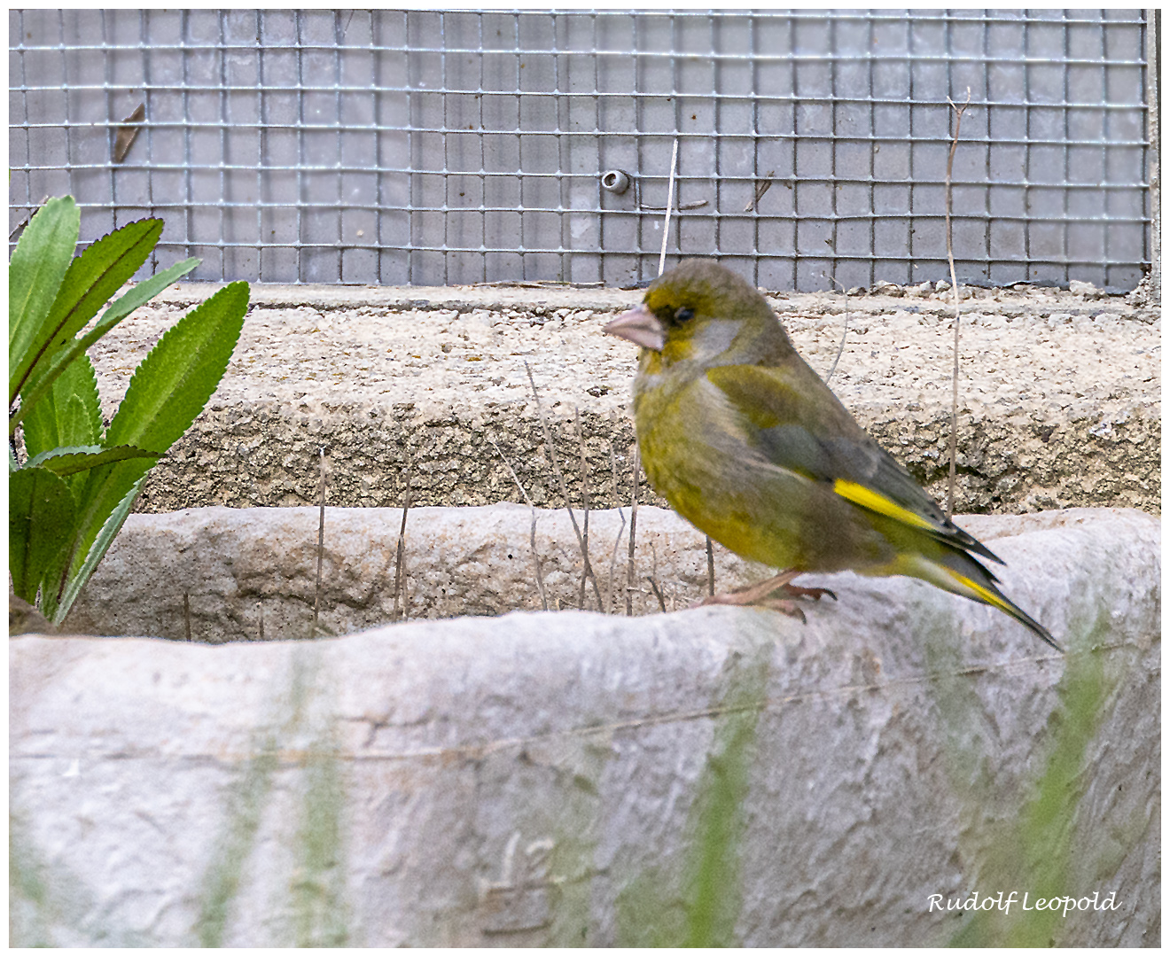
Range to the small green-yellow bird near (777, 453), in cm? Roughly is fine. That's 47 cm.
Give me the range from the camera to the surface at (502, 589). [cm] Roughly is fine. That's 57 cm.
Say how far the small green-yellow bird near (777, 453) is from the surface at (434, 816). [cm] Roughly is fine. Close to 14 cm.
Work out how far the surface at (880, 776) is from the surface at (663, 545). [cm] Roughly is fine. I'd say 17 cm.
